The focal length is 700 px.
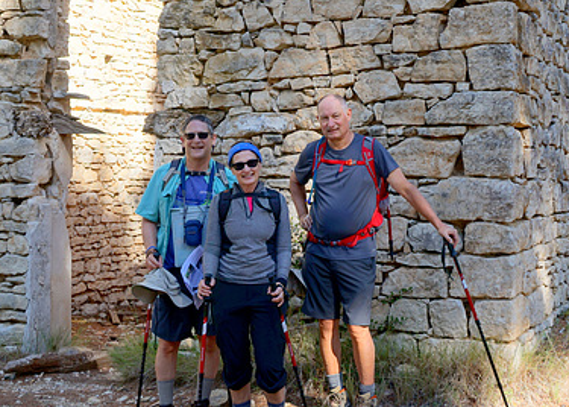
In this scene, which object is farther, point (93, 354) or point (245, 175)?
point (93, 354)

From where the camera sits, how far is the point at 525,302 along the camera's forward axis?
16.0 ft

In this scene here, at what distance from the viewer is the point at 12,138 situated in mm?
6847

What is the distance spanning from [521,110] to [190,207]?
90.8 inches

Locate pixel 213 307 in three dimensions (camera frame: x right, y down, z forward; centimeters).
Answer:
(-41, 59, 414)

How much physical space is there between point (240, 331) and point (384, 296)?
1.40 metres

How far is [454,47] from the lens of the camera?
473 centimetres

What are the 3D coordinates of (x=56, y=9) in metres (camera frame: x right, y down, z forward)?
(-2.25, -1.92, 6.97)

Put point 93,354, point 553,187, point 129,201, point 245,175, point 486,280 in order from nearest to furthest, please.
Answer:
point 245,175 < point 486,280 < point 553,187 < point 93,354 < point 129,201

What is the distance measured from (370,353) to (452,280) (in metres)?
0.91

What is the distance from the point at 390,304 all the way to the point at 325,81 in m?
1.70

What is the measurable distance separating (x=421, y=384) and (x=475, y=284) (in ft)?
2.44

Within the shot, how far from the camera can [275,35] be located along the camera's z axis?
5.40 m

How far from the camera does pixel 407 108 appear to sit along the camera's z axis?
4.89 meters

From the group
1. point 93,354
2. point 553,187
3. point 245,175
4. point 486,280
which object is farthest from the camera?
point 93,354

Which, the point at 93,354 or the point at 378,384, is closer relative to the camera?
the point at 378,384

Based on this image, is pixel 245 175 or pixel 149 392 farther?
pixel 149 392

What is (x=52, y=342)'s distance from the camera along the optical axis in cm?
701

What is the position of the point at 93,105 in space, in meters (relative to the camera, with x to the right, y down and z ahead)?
(-2.62, -1.35, 9.74)

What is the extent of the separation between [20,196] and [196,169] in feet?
10.5

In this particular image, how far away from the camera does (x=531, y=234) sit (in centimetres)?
499

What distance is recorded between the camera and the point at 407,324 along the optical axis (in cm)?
490

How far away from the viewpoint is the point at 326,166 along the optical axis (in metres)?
4.23
